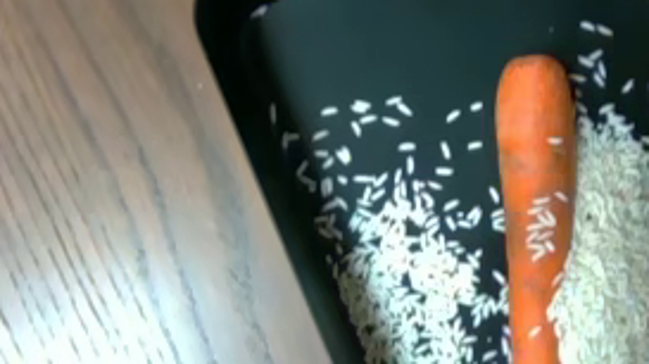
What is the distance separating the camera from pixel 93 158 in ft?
1.04

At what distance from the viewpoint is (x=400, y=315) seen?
30.3 centimetres

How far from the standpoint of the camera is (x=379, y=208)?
12.05 inches

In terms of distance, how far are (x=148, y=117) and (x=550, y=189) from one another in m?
0.16

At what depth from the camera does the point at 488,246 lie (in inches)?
11.87

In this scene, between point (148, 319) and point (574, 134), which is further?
point (148, 319)

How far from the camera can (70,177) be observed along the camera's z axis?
1.038 feet

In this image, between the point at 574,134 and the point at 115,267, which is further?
the point at 115,267

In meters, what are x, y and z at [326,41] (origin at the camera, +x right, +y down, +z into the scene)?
(0.002, -0.055, 0.311)

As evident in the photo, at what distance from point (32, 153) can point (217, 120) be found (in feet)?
0.23

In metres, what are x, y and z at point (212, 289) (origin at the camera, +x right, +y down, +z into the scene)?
(-0.041, 0.041, 0.311)

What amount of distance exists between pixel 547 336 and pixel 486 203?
5.7cm

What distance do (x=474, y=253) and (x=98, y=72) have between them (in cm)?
16.1

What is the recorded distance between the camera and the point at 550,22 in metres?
0.31

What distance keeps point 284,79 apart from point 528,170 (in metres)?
0.10

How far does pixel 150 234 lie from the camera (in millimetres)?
313

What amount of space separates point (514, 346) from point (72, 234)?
0.571 ft

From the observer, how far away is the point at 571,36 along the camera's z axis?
30.5 centimetres

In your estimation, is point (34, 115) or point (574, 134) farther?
point (34, 115)

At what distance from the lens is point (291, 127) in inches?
12.21

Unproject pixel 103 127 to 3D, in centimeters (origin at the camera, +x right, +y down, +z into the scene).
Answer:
(-8.3, -2.1, 31.7)
